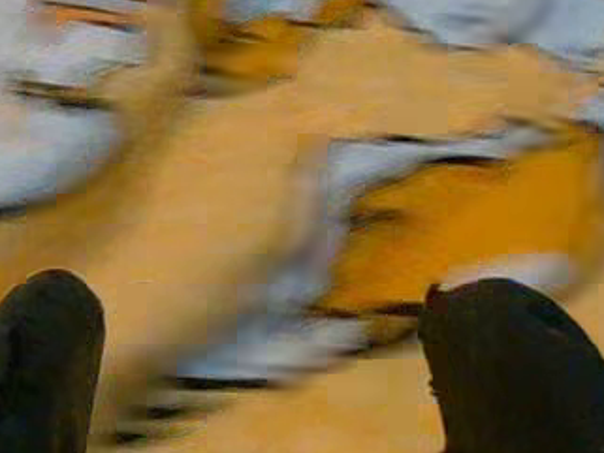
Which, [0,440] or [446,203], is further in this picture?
[446,203]

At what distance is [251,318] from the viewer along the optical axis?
0.269m

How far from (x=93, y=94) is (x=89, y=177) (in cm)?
4.8

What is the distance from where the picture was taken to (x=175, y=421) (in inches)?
9.34

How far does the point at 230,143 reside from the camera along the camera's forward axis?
1.132 ft

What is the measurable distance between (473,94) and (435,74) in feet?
0.094

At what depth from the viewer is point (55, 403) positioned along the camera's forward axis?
0.072 m

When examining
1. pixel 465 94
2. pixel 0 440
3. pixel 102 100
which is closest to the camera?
pixel 0 440

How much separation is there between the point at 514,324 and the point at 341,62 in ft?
1.167

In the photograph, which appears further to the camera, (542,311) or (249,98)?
(249,98)

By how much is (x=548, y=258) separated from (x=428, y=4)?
0.240 metres

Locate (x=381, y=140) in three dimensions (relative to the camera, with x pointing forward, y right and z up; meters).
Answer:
(0.362, 0.036, 0.040)

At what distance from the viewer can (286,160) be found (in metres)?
0.321

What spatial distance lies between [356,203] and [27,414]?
25.1 cm

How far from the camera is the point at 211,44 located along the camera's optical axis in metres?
0.433

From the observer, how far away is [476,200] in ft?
1.054

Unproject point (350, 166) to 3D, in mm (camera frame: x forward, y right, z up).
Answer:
(330, 20, 25)

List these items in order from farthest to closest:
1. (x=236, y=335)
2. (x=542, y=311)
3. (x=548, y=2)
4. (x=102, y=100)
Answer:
1. (x=548, y=2)
2. (x=102, y=100)
3. (x=236, y=335)
4. (x=542, y=311)

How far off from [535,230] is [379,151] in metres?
0.077

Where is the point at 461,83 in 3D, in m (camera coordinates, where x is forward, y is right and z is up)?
(0.407, 0.081, 0.074)

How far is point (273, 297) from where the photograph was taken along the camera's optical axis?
0.909ft

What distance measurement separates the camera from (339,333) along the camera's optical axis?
0.876 feet

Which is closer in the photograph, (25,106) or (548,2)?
(25,106)
